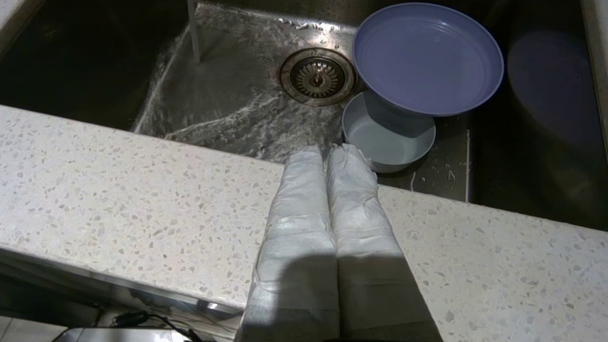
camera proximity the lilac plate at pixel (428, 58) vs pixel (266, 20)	lilac plate at pixel (428, 58)
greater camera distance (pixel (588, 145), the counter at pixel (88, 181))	pixel (588, 145)
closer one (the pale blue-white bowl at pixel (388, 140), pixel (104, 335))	pale blue-white bowl at pixel (388, 140)
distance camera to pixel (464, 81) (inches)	19.3
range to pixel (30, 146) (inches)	10.2
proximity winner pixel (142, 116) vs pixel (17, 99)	pixel (17, 99)
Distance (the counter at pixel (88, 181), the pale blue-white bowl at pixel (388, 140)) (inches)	14.7
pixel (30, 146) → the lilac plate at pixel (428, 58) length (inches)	18.2
